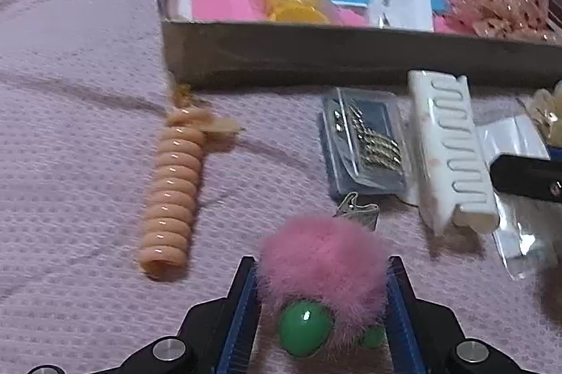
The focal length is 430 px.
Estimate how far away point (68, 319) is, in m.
0.124
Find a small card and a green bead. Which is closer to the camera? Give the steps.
Small card: at (393, 7), depth ≈ 25.0 cm
Green bead: at (305, 325), depth ≈ 9.5 cm
Comparison: 9.5 < 25.0
Closer: green bead
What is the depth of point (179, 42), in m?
0.173
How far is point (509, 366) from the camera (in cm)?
7.0
